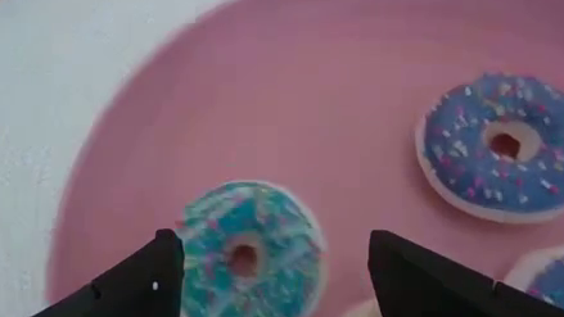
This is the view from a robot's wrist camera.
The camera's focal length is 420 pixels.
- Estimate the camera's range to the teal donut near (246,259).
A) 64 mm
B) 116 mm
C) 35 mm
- B
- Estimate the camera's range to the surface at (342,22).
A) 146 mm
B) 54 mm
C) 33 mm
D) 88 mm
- A
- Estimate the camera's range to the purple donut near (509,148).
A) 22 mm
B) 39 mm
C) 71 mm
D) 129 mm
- D
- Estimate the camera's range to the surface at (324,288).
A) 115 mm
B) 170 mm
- A
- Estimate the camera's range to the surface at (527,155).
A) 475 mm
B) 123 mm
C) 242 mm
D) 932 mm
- B
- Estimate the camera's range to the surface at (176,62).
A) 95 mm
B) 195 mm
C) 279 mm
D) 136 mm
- D
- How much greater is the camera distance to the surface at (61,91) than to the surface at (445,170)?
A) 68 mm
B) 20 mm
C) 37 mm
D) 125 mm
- C
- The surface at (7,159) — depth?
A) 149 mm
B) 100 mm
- A
